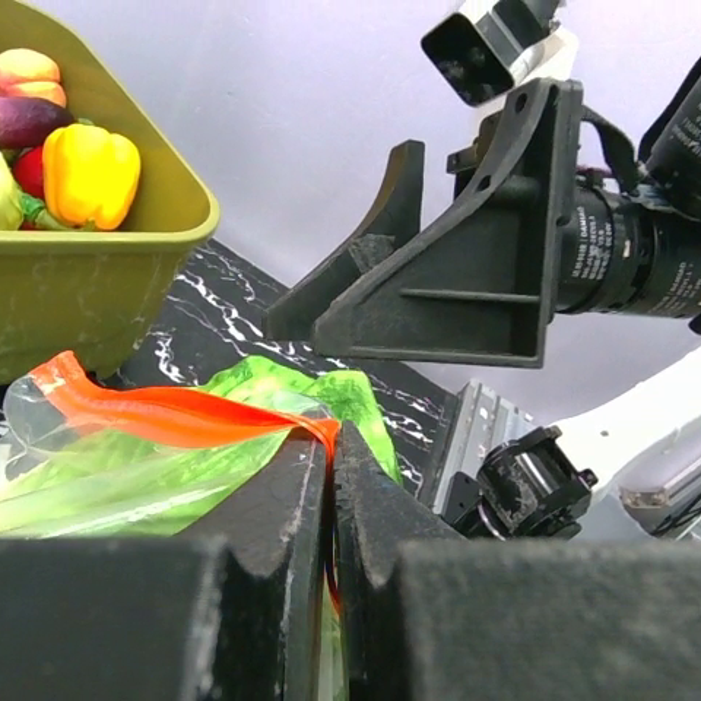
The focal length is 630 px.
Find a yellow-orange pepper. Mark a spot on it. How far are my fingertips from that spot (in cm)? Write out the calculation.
Where the fingertips would meet: pixel (329, 436), depth ≈ 14.9 cm
Yellow-orange pepper: pixel (92, 164), depth ≈ 51.4 cm
Ahead = object depth - fingertip depth = 51.4 - 14.9 = 36.5 cm
Right of the fingertips ≈ -19.8 cm
Down from the fingertips ≈ -17.6 cm
Straight-line distance = √(ahead² + right² + down²) = √(36.5² + (-19.8)² + (-17.6)²) = 45.1 cm
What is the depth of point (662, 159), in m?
0.266
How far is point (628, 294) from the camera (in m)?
0.280
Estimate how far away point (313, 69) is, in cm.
70.8
